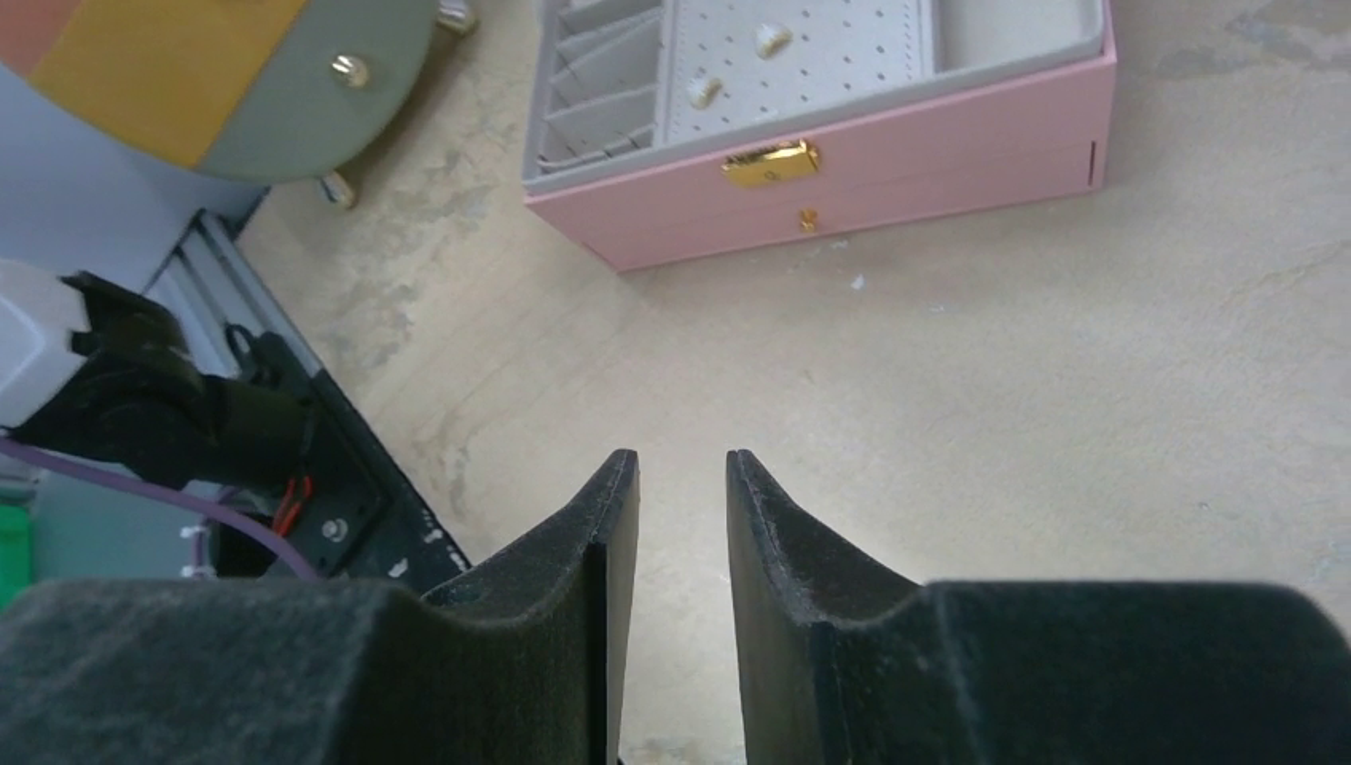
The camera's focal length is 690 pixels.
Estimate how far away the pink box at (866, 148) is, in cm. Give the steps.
Real size ≈ 22.4 cm
Edges: (557, 228), (1114, 85)
Size in pixels = √((1114 − 557)² + (228 − 85)²) = 575 px
Depth = focal length × real size ÷ size in pixels = 690 × 22.4 ÷ 575 = 26.9 cm
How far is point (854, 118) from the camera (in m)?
0.242
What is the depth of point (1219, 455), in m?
0.232
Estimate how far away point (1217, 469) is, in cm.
23.1
